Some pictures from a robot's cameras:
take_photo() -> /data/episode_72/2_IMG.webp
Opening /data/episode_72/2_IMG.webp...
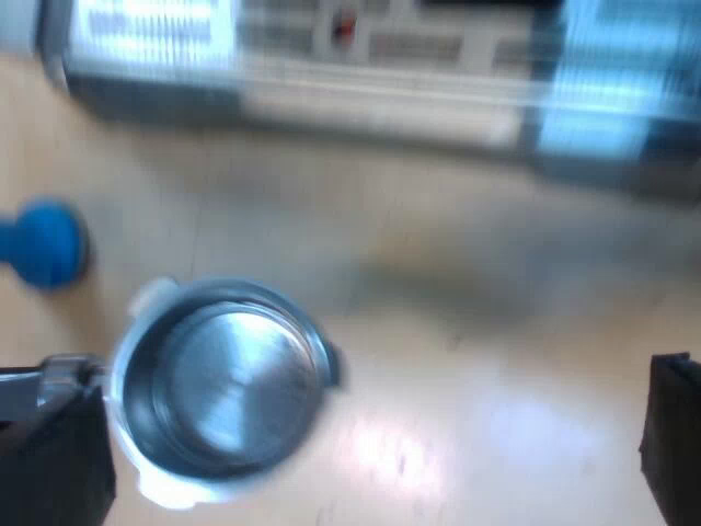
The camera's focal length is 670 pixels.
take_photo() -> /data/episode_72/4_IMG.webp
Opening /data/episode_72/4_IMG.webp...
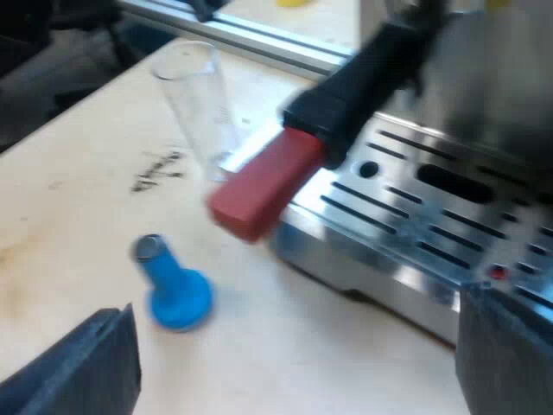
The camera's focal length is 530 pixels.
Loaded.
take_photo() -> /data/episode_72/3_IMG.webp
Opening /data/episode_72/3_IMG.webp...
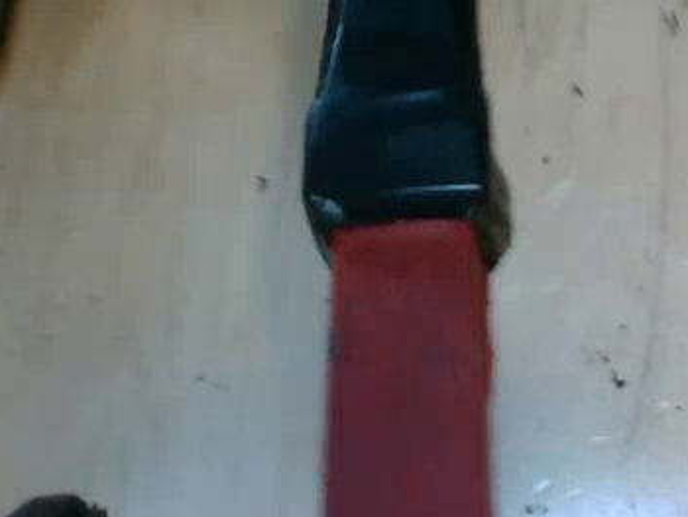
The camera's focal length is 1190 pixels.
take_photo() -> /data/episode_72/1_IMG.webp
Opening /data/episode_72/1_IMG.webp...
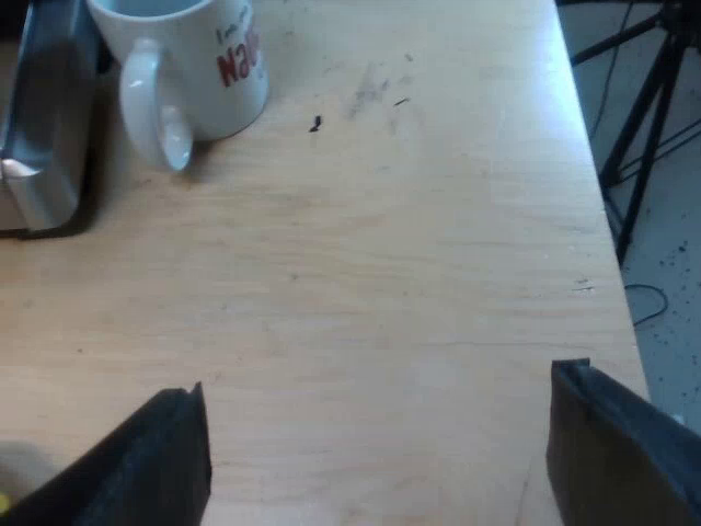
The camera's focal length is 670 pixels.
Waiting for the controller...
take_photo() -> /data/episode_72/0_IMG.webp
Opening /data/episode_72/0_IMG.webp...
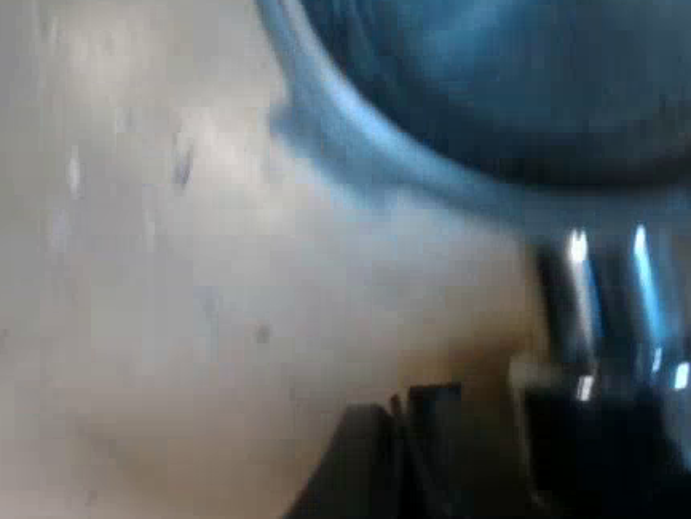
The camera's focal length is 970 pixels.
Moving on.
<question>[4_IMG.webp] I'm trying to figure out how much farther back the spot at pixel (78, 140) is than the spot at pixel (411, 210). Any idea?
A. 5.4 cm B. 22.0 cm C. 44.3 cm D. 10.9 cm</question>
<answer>B.</answer>
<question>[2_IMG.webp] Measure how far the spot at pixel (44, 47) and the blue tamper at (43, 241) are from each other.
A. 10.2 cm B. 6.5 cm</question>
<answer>A.</answer>
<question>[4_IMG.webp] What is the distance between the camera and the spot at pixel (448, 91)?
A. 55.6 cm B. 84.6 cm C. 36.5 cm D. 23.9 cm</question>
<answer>C.</answer>
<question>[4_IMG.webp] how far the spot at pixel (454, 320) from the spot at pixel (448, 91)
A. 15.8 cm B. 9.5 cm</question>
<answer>A.</answer>
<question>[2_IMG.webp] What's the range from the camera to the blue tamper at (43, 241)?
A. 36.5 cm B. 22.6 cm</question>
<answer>A.</answer>
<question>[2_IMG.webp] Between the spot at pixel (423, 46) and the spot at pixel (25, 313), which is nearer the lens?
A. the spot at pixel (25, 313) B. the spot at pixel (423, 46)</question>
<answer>B.</answer>
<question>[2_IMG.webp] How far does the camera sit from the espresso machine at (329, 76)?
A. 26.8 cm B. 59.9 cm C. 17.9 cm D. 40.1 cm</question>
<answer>A.</answer>
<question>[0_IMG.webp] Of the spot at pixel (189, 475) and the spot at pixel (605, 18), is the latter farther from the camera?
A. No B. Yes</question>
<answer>A.</answer>
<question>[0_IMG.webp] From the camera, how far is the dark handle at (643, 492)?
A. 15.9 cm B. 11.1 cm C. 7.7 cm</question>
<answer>B.</answer>
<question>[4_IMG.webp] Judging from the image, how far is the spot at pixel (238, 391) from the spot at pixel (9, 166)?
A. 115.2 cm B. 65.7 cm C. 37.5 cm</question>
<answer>C.</answer>
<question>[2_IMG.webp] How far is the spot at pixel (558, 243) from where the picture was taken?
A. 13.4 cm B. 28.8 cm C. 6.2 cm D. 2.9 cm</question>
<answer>B.</answer>
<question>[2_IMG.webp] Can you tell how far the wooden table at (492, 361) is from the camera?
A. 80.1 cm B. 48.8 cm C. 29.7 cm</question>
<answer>C.</answer>
